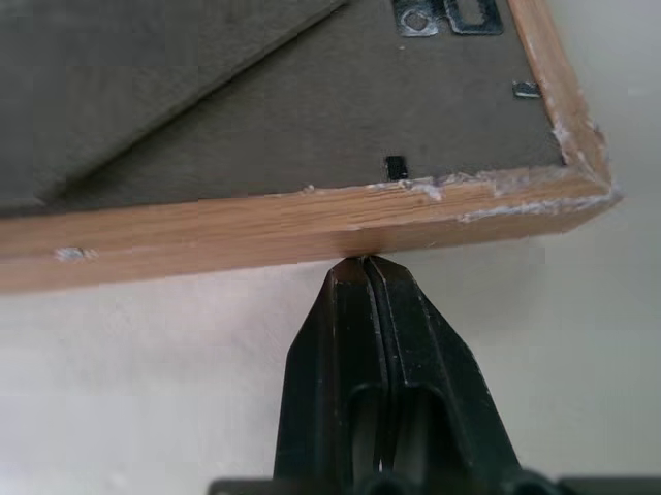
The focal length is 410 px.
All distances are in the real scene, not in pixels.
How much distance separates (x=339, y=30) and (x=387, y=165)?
1.53 inches

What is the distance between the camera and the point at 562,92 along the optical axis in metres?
0.095

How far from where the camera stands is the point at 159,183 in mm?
83

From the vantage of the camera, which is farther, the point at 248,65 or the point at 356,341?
the point at 248,65

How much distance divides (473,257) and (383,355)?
0.054m

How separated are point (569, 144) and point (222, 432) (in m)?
0.104

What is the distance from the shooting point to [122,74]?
0.291 feet

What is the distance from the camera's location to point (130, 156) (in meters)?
0.085

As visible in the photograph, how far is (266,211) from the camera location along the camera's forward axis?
83 mm

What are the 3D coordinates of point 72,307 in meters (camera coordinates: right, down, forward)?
(-0.066, 0.015, 0.103)

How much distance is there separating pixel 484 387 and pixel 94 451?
0.292ft

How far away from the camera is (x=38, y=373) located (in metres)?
0.099

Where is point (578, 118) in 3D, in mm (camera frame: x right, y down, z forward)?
(57, -30, 93)

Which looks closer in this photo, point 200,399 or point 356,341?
point 356,341

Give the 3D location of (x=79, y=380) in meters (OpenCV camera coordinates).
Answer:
(-0.062, 0.032, 0.099)

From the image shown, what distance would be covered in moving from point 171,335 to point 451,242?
0.073 m

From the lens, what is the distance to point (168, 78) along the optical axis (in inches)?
3.48

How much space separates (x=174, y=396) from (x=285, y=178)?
0.059 metres

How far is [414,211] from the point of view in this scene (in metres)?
0.083

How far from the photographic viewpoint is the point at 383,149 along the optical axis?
0.291 feet
